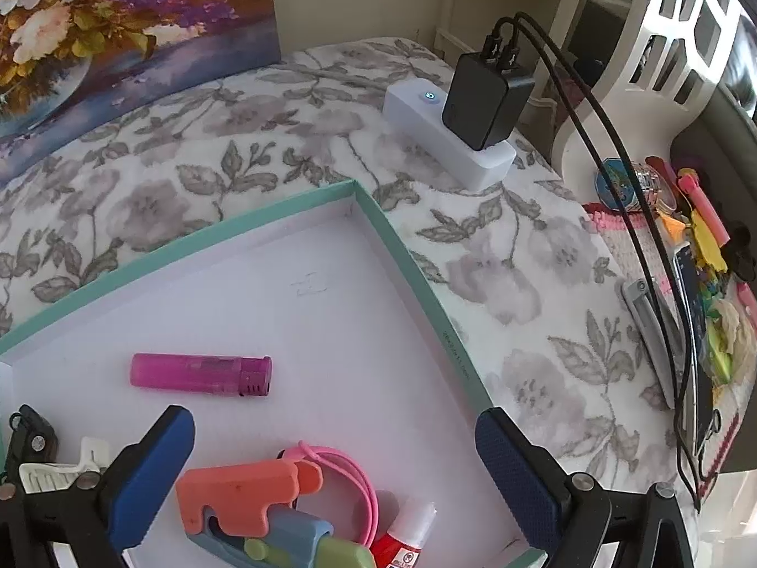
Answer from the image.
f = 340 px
What's the distance between the pink lighter at <202, 374> and the orange toy at <238, 500>? Use m.
Answer:
~0.070 metres
If I'm looking through this camera, how far away is the pink lighter at <202, 374>? Use m.
Answer:
~0.163 metres
Across, is the pink lighter at <202, 374> bigger than 0.009 metres? Yes or no?
Answer:
yes
